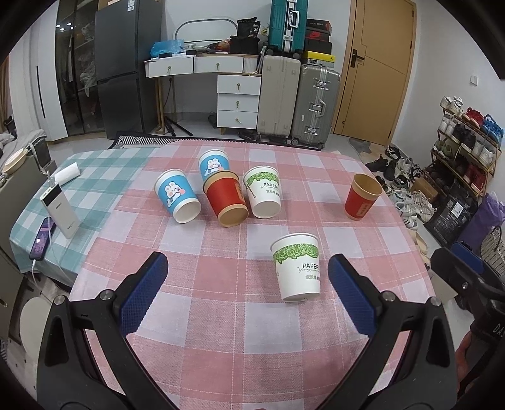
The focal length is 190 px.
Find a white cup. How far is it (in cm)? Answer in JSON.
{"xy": [262, 183], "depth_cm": 36.2}
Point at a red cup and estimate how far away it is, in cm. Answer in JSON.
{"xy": [363, 191], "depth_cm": 33.4}
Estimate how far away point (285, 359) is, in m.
0.185
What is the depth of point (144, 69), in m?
1.278
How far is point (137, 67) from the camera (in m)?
1.189
